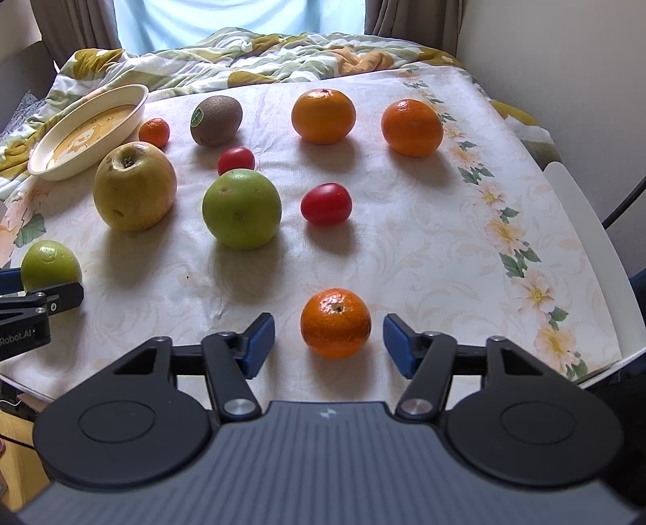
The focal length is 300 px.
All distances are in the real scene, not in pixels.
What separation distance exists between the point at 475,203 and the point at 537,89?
0.81 metres

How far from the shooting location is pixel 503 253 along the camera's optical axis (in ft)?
0.64

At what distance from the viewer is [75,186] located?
241mm

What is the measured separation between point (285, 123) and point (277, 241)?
14.9 cm

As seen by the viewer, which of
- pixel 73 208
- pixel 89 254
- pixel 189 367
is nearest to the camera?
pixel 189 367

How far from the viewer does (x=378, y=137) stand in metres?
0.27

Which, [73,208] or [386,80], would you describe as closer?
[73,208]

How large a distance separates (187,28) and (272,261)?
1.60m

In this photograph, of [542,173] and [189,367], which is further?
[542,173]

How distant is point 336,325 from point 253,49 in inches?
44.82

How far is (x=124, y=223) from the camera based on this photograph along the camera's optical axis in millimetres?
182

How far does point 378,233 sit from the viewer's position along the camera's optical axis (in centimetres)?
20.5

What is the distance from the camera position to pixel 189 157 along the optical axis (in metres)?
0.26

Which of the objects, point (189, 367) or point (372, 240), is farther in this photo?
point (372, 240)

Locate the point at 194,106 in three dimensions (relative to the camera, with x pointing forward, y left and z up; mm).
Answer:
(321, 164, 177)

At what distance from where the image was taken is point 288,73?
2.490 ft

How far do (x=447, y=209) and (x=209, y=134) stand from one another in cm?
21.4

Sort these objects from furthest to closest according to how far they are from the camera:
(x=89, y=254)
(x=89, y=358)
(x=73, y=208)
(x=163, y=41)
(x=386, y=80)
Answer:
(x=163, y=41) > (x=386, y=80) > (x=73, y=208) > (x=89, y=254) > (x=89, y=358)

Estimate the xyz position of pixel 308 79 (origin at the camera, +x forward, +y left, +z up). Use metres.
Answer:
(0.628, 0.042, 0.396)

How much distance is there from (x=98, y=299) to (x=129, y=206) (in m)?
0.07

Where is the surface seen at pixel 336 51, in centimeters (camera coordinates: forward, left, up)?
(78.5, -3.3, 60.4)

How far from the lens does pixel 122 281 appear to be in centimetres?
17.9

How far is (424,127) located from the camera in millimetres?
230
